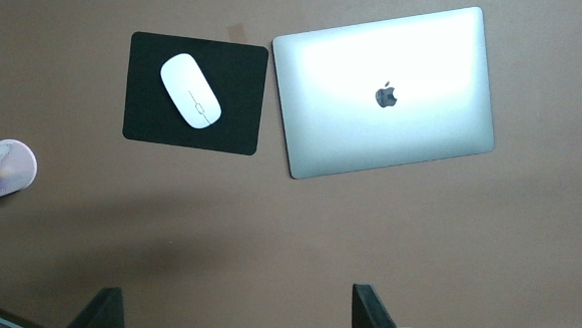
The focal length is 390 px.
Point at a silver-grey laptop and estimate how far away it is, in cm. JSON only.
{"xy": [380, 93], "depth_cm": 56.4}
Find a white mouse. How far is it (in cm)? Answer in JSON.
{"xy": [186, 85], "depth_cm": 55.6}
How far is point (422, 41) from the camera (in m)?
0.556
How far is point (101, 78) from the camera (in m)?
0.583
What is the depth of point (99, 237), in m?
0.608
